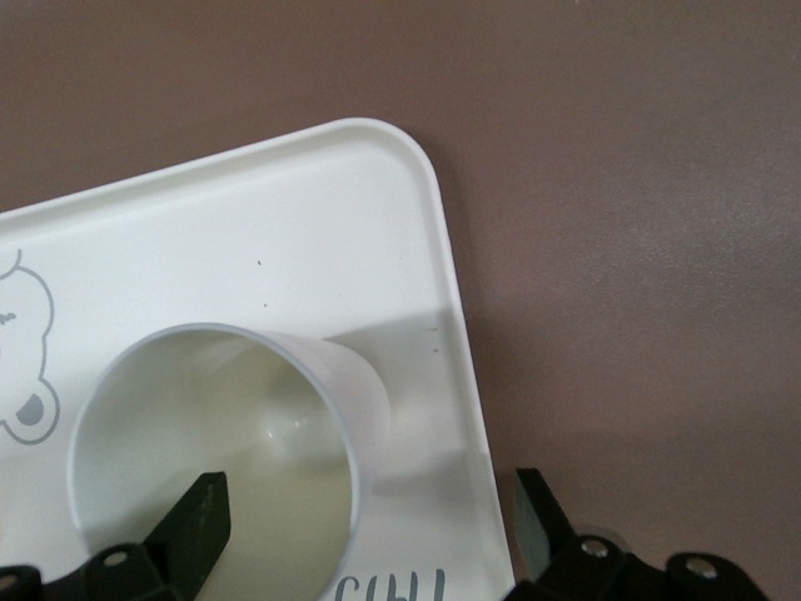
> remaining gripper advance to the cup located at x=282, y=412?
The cup located at x=282, y=412: 0.037 meters.
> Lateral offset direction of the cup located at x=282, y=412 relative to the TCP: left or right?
Should be left.
